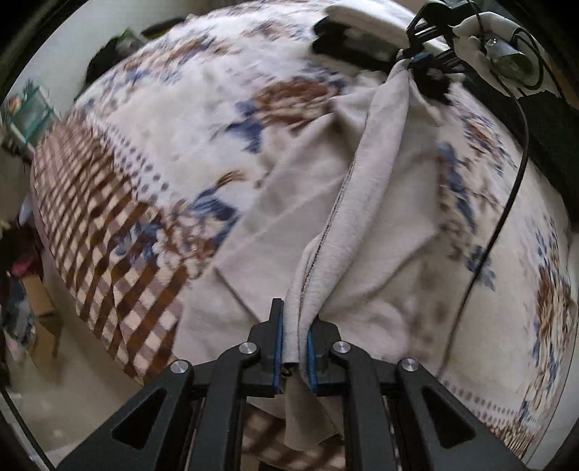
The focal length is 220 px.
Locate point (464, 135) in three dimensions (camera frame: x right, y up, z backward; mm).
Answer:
(325, 203, -280)

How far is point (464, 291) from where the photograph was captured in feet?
0.591

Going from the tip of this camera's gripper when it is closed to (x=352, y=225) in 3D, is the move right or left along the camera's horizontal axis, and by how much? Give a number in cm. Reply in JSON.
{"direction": "right", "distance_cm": 3.5}

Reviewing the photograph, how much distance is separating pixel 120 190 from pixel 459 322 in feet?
1.315

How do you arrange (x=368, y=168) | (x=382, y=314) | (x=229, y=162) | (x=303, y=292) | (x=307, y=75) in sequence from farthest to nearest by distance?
1. (x=307, y=75)
2. (x=229, y=162)
3. (x=382, y=314)
4. (x=368, y=168)
5. (x=303, y=292)

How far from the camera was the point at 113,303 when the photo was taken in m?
0.162

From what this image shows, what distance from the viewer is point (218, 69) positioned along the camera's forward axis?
10.79 inches

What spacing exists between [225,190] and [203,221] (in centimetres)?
3.8

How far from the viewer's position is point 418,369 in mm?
61

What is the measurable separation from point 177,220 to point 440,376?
30.0 cm

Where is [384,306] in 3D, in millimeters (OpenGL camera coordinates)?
(80, -53, -172)

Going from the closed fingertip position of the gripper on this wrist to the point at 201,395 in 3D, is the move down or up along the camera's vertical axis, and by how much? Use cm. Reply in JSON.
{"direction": "down", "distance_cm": 1.9}

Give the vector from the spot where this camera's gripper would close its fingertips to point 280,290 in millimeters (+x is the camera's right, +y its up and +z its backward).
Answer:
(-7, 0, -36)

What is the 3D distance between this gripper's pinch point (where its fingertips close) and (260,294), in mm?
41

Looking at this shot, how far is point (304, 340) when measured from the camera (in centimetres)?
9.2

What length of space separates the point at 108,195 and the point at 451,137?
1.688 ft

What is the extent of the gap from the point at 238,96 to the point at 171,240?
216 mm

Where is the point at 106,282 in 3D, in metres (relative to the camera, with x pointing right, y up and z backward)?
(-0.187, -0.038, -0.165)

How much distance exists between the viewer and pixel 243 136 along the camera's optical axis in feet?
0.741

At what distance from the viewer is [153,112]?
0.241m

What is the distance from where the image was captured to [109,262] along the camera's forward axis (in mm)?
171

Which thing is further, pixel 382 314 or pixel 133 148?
pixel 133 148

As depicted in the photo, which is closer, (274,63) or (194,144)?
(194,144)

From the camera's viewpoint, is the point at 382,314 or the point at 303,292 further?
the point at 382,314

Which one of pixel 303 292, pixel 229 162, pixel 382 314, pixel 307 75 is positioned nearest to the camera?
pixel 303 292

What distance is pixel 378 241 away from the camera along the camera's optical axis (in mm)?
186

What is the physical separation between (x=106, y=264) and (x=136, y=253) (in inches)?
1.70
